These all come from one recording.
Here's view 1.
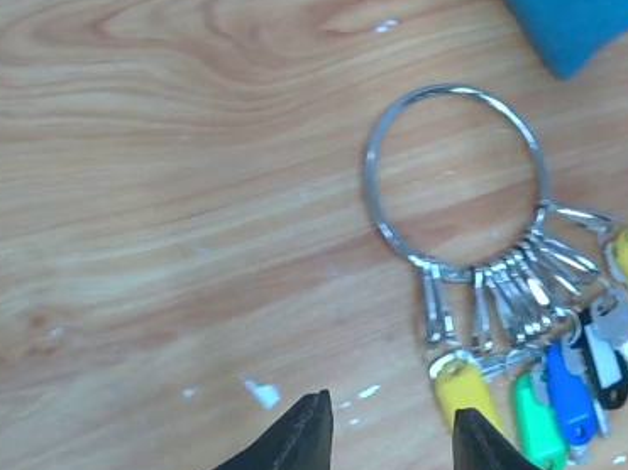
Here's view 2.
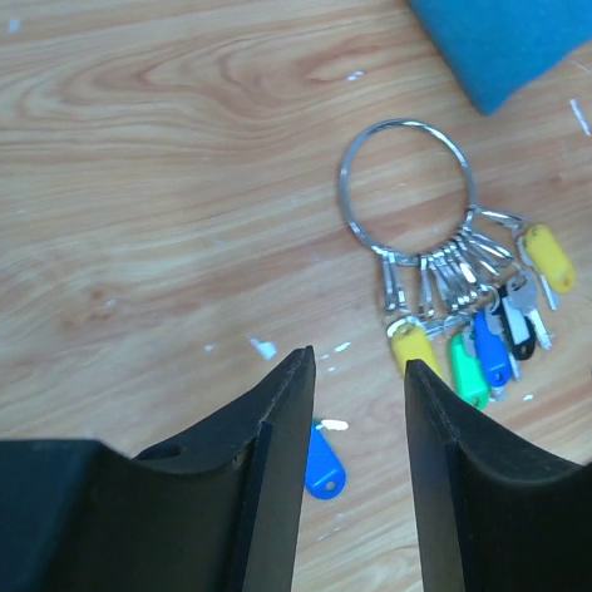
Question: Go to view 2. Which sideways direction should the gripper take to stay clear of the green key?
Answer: Left

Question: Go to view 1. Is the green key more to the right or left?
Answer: Right

